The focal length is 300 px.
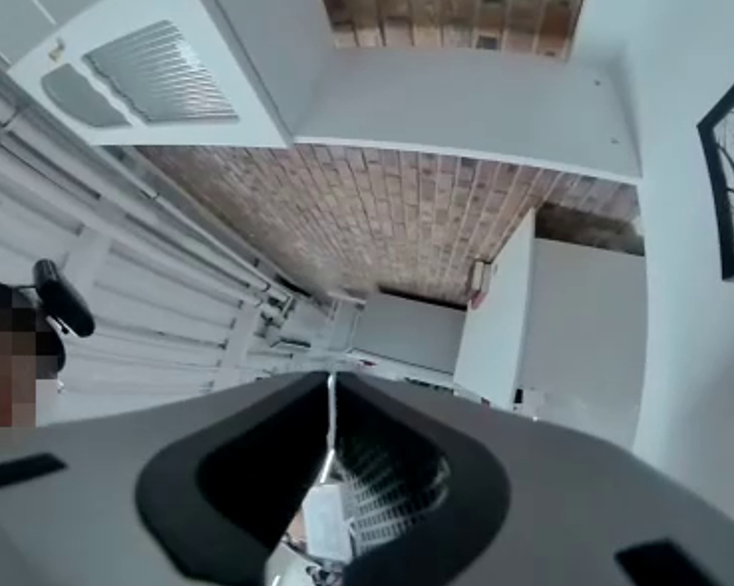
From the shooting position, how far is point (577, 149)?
325 mm

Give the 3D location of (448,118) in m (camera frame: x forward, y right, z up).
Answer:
(0.367, 0.119, 0.239)

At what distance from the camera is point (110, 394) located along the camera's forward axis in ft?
6.10

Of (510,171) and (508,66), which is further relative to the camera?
(510,171)

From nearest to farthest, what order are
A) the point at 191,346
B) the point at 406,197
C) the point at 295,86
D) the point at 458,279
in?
1. the point at 295,86
2. the point at 406,197
3. the point at 458,279
4. the point at 191,346

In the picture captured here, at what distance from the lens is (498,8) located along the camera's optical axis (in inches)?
14.11

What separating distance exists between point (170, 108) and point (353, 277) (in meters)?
2.17

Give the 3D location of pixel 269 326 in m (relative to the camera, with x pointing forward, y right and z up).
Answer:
(3.662, -1.200, -0.443)

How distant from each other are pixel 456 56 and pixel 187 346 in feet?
9.87

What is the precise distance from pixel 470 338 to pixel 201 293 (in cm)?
229.8

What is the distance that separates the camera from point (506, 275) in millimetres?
1119

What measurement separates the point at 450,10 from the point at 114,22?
53.7 cm

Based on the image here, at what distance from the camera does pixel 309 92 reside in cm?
41.1

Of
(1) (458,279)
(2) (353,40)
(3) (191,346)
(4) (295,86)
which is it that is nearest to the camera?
(4) (295,86)

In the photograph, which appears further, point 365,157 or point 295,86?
point 365,157

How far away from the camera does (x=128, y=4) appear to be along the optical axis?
0.565 ft

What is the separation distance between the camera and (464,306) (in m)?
2.47

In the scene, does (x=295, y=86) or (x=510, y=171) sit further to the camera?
(x=510, y=171)

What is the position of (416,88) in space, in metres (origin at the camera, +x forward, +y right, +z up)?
(0.389, 0.082, 0.308)

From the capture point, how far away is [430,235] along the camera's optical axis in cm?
135.7

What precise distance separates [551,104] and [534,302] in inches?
23.91

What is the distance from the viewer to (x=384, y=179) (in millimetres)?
998

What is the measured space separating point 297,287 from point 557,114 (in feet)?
11.65
